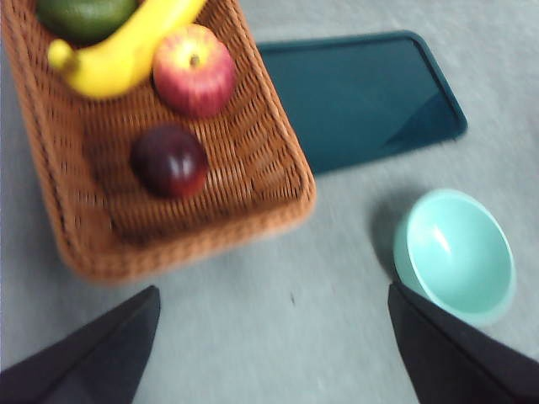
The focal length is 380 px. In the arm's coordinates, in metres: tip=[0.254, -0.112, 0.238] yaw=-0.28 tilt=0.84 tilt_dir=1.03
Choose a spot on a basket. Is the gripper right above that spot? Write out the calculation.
Basket: pixel (278, 180)
Going straight down, the gripper lands at: (203, 349)
Offset right in the image ~ 0.050 m
Offset up in the image ~ 0.138 m
Image right, in the arm's axes = (cos(yaw), sin(yaw)) = (cos(-0.28), sin(-0.28)) = (0.961, -0.276)
Image up, in the arm's axes = (-sin(yaw), cos(yaw)) = (0.276, 0.961)
Move = offset right * image right + offset up * image up = 0.050 * (0.961, -0.276) + 0.138 * (0.276, 0.961) = (0.086, 0.119) m
Goal = tip + move = (0.254, -0.112) + (0.086, 0.119) = (0.340, 0.007) m
Length of the move = sqrt(0.086**2 + 0.119**2) = 0.147 m
Lined up (within 0.02 m)? 0.147 >= 0.02, so no
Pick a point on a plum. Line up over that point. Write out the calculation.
Plum: pixel (169, 161)
Going straight down, the gripper lands at: (203, 349)
Offset right in the image ~ -0.044 m
Offset up in the image ~ 0.125 m
Image right, in the arm's axes = (cos(yaw), sin(yaw)) = (cos(-0.28), sin(-0.28)) = (0.961, -0.276)
Image up, in the arm's axes = (-sin(yaw), cos(yaw)) = (0.276, 0.961)
Move = offset right * image right + offset up * image up = -0.044 * (0.961, -0.276) + 0.125 * (0.276, 0.961) = (-0.008, 0.132) m
Goal = tip + move = (0.254, -0.112) + (-0.008, 0.132) = (0.246, 0.020) m
Length of the move = sqrt((-0.008)**2 + 0.132**2) = 0.132 m
Lined up to begin with (within 0.02 m)? 0.132 >= 0.02, so no
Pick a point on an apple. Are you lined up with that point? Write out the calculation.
Apple: pixel (194, 70)
Going straight down, the gripper lands at: (203, 349)
Offset right in the image ~ -0.033 m
Offset up in the image ~ 0.206 m
Image right, in the arm's axes = (cos(yaw), sin(yaw)) = (cos(-0.28), sin(-0.28)) = (0.961, -0.276)
Image up, in the arm's axes = (-sin(yaw), cos(yaw)) = (0.276, 0.961)
Move = offset right * image right + offset up * image up = -0.033 * (0.961, -0.276) + 0.206 * (0.276, 0.961) = (0.025, 0.207) m
Goal = tip + move = (0.254, -0.112) + (0.025, 0.207) = (0.279, 0.095) m
Length of the move = sqrt(0.025**2 + 0.207**2) = 0.209 m
Lined up (within 0.02 m)? 0.209 >= 0.02, so no
